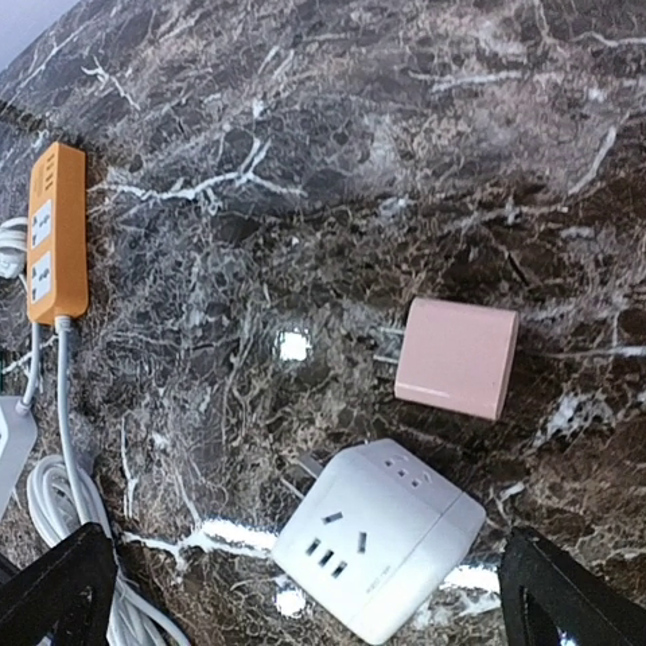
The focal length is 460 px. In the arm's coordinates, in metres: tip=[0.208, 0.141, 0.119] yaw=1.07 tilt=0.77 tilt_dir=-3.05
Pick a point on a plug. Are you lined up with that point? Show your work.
Plug: pixel (381, 528)
Spot straight below the gripper: (393, 505)
Error right in the picture ≈ -0.004 m
Error up in the picture ≈ -0.008 m
Picture right, in the arm's axes = (cos(yaw), sin(yaw)) = (cos(1.07), sin(1.07)) = (0.480, 0.877)
Picture up, in the arm's axes = (-sin(yaw), cos(yaw)) = (-0.877, 0.480)
Move = error right * picture right + error up * picture up = -0.004 * (0.480, 0.877) + (-0.008) * (-0.877, 0.480) = (0.005, -0.007) m
New position = tip + move = (0.208, 0.141) + (0.005, -0.007) = (0.213, 0.134) m
Length of the move = sqrt(0.005^2 + (-0.007)^2) = 0.009 m
Lined up (within 0.02 m)? 0.009 < 0.02, so yes
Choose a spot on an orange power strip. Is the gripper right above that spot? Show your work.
Orange power strip: pixel (58, 292)
Spot straight below the gripper: (393, 505)
Error right in the picture ≈ -0.256 m
Error up in the picture ≈ 0.111 m
Picture right, in the arm's axes = (cos(yaw), sin(yaw)) = (cos(1.07), sin(1.07)) = (0.480, 0.877)
Picture up, in the arm's axes = (-sin(yaw), cos(yaw)) = (-0.877, 0.480)
Move = error right * picture right + error up * picture up = -0.256 * (0.480, 0.877) + 0.111 * (-0.877, 0.480) = (-0.220, -0.171) m
New position = tip + move = (0.208, 0.141) + (-0.220, -0.171) = (-0.012, -0.030) m
Length of the move = sqrt((-0.220)^2 + (-0.171)^2) = 0.279 m
Lined up (within 0.02 m)? 0.279 >= 0.02, so no
